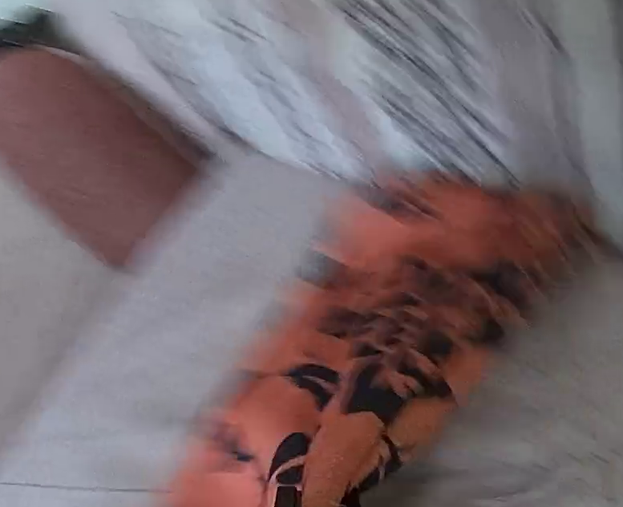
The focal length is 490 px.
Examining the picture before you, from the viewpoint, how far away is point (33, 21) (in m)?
0.402

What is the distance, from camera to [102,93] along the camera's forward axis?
33.3 centimetres

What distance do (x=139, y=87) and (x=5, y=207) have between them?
0.132 metres

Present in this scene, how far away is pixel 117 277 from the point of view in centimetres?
34.0

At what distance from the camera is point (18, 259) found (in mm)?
309

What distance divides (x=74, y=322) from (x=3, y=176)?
123 millimetres

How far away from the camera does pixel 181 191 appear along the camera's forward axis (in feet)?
1.166

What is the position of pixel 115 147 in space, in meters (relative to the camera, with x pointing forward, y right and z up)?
(0.334, -0.141, 0.083)

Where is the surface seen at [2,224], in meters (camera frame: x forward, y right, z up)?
(0.303, -0.221, 0.031)

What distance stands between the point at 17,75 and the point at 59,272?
16.6 centimetres

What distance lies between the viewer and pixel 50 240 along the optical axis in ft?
1.042

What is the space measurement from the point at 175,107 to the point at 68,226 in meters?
0.117

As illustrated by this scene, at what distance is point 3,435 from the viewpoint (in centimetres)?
31.8

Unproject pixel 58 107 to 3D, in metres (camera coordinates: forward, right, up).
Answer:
(0.318, -0.183, 0.116)

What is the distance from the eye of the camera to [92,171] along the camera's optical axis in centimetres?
32.5

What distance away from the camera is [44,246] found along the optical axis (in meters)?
0.316

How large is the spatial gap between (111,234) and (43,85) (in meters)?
0.133
